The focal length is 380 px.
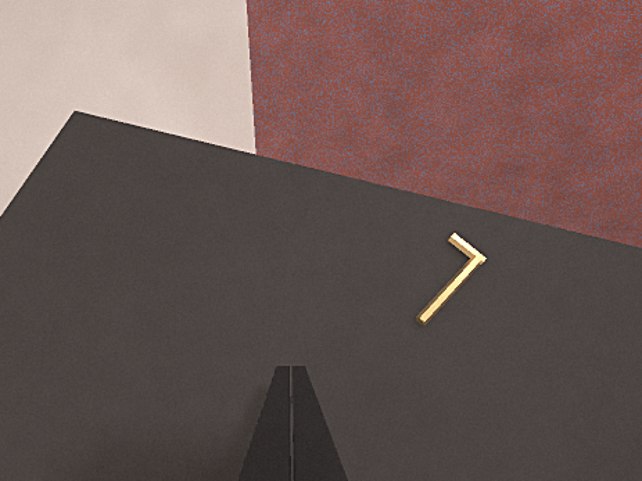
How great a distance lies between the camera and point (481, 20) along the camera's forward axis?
0.47 metres

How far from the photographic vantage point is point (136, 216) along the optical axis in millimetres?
191

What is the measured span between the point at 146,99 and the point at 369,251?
1.24 meters

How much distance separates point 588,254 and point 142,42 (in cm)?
150.0

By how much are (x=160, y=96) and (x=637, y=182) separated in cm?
119.4

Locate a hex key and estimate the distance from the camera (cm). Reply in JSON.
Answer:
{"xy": [454, 282], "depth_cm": 19.0}

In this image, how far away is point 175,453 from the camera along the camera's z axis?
0.14m

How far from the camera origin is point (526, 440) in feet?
0.54

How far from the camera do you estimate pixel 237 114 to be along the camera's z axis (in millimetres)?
1198

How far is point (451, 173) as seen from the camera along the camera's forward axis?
2.255 ft

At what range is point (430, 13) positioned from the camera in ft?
1.54

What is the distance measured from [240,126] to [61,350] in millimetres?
1101

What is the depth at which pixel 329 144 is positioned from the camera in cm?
68.8

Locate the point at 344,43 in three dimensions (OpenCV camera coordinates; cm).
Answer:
(2.8, -25.7, 52.1)

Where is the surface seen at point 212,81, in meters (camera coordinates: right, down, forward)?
(-0.359, -0.521, 1.253)
